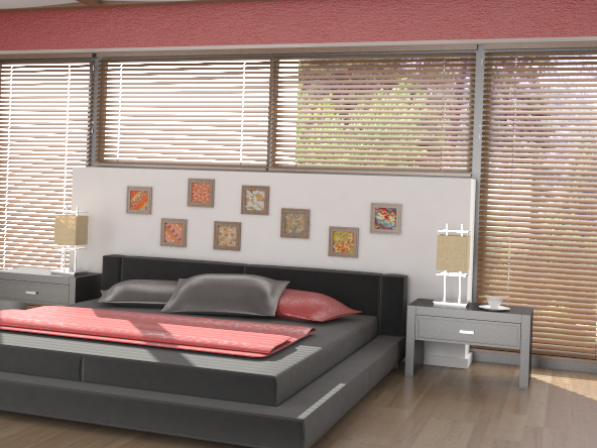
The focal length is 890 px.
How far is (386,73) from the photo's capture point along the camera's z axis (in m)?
6.24

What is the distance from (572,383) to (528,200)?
1.19 m

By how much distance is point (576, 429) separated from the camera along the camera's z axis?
4424mm

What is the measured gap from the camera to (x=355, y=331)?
516 centimetres

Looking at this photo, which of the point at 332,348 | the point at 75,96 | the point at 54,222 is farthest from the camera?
the point at 75,96

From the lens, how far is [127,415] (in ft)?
12.4

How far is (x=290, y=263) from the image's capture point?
20.1 feet

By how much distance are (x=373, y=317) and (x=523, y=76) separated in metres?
1.85

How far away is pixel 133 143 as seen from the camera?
6.73 metres

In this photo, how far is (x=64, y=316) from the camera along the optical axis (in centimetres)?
475

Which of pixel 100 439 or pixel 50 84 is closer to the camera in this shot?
pixel 100 439

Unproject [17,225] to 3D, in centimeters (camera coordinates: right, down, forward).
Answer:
(-228, 2, 712)

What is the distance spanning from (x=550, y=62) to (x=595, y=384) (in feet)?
6.74

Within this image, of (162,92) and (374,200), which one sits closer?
(374,200)

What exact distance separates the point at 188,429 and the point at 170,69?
11.8 feet

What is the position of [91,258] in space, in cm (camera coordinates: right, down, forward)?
(-154, 26, 656)

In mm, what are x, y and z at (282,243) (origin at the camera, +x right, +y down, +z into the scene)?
(-109, 133, 6131)

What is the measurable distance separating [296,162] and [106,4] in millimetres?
1778

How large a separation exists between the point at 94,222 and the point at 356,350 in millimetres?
2391

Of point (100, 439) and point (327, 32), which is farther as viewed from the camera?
point (327, 32)

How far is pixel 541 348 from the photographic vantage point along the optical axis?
5941mm

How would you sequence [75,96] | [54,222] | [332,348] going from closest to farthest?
1. [332,348]
2. [54,222]
3. [75,96]

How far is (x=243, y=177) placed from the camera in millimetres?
6203
